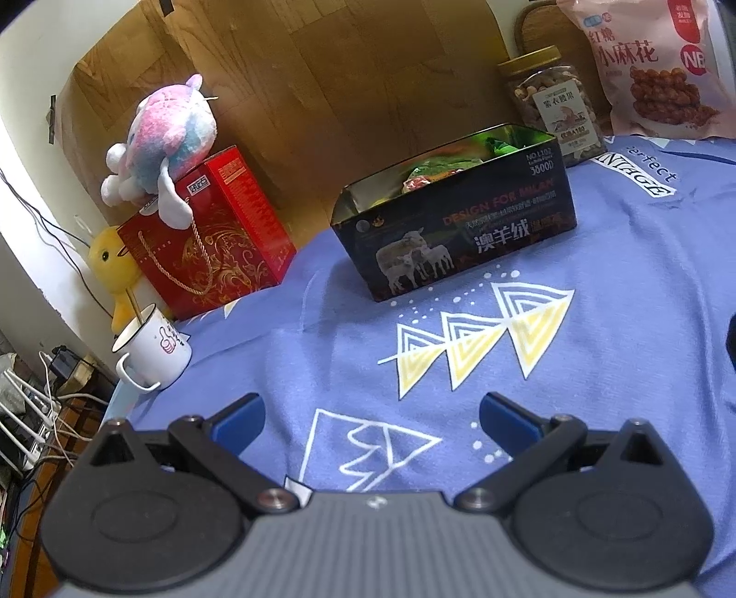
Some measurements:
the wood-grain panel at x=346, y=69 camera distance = 36.2 centimetres
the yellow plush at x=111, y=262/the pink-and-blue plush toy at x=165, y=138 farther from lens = the yellow plush
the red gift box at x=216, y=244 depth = 40.3 centimetres
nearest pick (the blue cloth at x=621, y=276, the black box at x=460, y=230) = the blue cloth
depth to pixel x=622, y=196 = 24.0 centimetres
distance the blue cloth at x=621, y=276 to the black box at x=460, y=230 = 12.8 centimetres
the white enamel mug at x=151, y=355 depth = 34.3 centimetres
